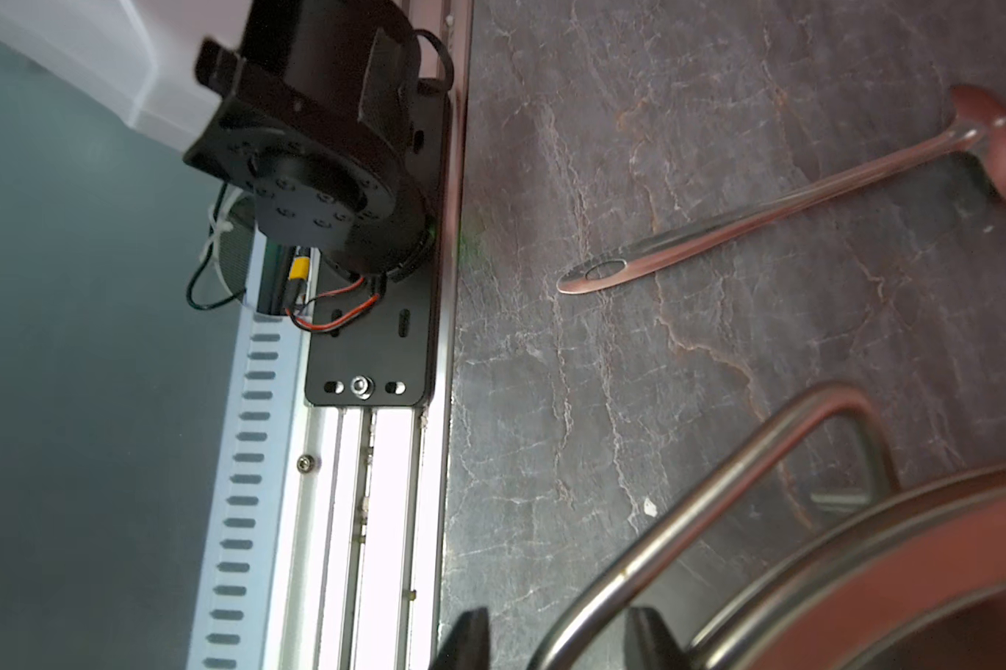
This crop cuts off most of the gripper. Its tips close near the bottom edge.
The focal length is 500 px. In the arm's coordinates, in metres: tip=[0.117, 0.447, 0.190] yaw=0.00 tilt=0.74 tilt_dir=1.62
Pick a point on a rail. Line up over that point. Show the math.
Rail: at (389, 505)
Going straight down, the gripper lands at: (553, 639)
Gap right in the picture ≈ -0.097 m
Gap up in the picture ≈ 0.023 m
Picture right, in the arm's axes = (cos(yaw), sin(yaw)) = (cos(0.00), sin(0.00)) = (1.000, 0.000)
Picture up, in the arm's axes = (-sin(yaw), cos(yaw)) = (0.000, 1.000)
Move = gap right × picture right + gap up × picture up = -0.097 × (1.000, 0.000) + 0.023 × (0.000, 1.000) = (-0.097, 0.023) m
New position = tip + move = (0.117, 0.447) + (-0.097, 0.023) = (0.020, 0.470) m
Length of the move = √((-0.097)² + 0.023²) = 0.100 m
Lined up to begin with (within 0.02 m)? 0.100 ≥ 0.02, so no
